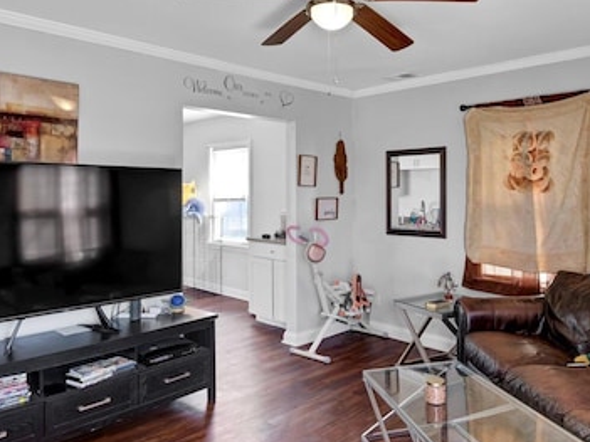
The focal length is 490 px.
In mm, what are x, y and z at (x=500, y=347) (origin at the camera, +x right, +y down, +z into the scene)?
(1338, 810, 3154)

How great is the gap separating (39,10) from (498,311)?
3.59m

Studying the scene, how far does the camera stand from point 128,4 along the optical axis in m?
2.89

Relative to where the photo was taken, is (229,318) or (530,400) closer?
(530,400)

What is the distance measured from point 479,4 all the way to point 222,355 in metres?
3.59

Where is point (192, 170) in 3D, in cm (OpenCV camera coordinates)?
(-154, -79, 769)

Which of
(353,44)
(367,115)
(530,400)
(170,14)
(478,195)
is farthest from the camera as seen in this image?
(367,115)

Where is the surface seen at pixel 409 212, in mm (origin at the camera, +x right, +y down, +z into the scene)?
(1168, -93, 4896)

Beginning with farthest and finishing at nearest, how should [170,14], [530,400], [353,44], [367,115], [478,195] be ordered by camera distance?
[367,115]
[478,195]
[353,44]
[170,14]
[530,400]

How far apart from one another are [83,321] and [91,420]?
0.69m

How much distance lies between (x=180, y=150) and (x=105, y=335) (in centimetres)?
145

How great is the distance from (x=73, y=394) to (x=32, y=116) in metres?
1.69

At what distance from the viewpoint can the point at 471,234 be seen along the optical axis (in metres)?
4.30

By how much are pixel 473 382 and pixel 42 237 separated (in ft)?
8.59

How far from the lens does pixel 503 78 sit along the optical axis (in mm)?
4071

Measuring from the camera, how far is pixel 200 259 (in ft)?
25.1

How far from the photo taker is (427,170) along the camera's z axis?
186 inches

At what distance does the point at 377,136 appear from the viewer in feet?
16.7

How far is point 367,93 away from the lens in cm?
514

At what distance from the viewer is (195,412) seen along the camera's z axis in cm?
351

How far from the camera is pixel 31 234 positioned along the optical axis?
3007mm

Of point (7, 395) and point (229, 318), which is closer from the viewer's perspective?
point (7, 395)

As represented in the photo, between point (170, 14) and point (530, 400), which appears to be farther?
point (170, 14)
